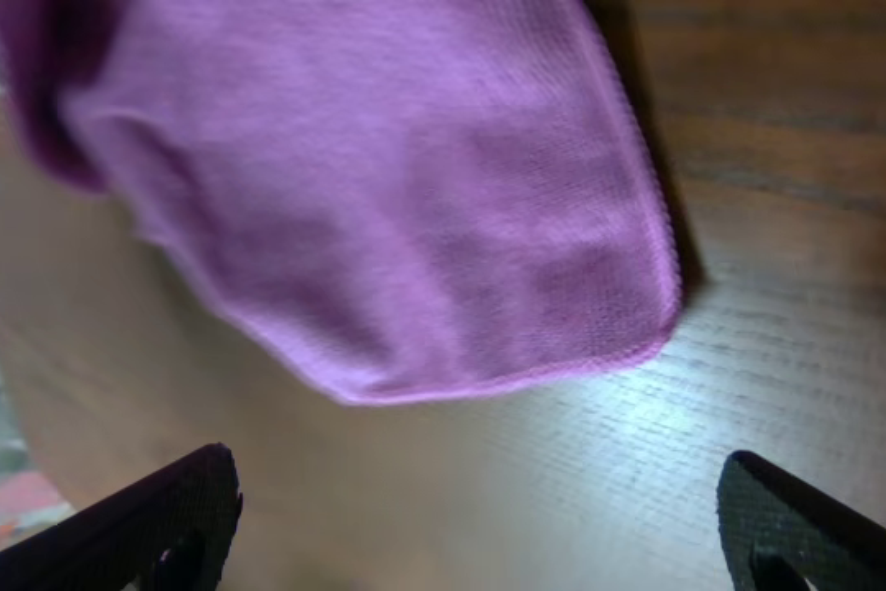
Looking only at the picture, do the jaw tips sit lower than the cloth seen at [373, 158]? yes
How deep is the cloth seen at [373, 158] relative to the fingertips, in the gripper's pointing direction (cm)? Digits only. 10.3
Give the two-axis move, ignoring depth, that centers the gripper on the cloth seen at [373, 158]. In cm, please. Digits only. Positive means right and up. -3.3, 3.9
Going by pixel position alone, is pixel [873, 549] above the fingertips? no
